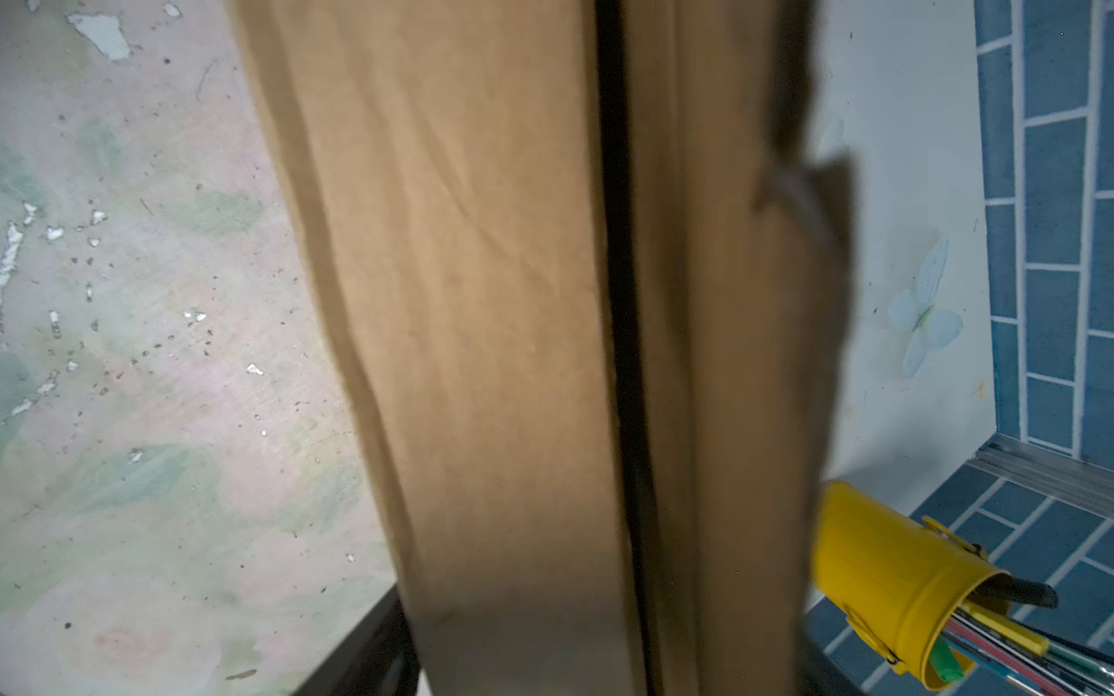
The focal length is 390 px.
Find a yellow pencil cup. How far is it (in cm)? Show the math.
Pixel: (895, 573)
Edge pixels: (859, 635), (919, 524)
Size in the image = √((919 - 859)² + (635 - 524)²) = 126 px
Actual size ≈ 9.5 cm
Distance from the camera = focal length · actual size / size in the image = 390 · 9.5 / 126 = 29.4 cm
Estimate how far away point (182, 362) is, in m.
0.182
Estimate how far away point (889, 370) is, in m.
0.364
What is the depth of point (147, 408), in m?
0.182
